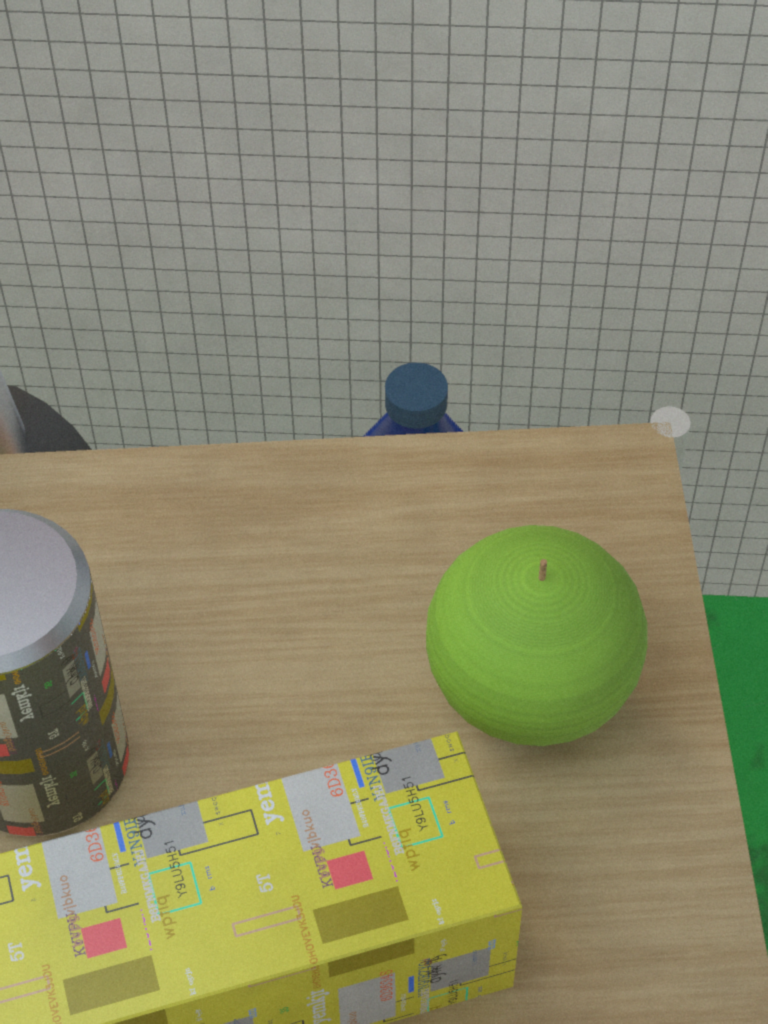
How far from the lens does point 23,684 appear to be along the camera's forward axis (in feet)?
2.098

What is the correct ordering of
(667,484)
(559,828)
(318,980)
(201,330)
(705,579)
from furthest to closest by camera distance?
(705,579) > (201,330) > (667,484) > (559,828) > (318,980)

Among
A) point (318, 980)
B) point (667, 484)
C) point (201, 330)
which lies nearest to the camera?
point (318, 980)

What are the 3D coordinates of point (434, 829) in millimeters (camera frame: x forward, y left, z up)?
(653, -17, -105)

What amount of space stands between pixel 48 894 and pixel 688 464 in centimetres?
98.7

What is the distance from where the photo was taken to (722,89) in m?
1.237

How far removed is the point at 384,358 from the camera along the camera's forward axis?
1.466m

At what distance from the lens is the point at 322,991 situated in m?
0.644

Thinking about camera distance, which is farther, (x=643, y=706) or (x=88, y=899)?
(x=643, y=706)

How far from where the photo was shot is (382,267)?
1.386 meters

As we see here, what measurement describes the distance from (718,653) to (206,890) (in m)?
0.520

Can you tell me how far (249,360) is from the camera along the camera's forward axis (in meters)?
1.477

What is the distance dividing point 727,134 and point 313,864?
75.8 cm

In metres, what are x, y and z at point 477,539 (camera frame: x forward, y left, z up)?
(0.804, -0.038, -0.011)

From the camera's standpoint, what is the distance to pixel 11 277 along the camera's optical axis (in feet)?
4.650

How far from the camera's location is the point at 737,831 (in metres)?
0.726

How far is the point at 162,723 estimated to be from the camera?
0.754 metres

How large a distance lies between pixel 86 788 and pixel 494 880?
0.524 ft

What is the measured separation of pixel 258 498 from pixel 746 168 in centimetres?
59.7

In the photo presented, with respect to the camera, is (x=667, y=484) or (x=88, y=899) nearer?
(x=88, y=899)

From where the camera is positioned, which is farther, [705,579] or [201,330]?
[705,579]

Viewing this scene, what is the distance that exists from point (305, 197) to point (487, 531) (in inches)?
22.87

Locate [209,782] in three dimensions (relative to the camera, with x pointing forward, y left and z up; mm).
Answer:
(739, 66, -102)
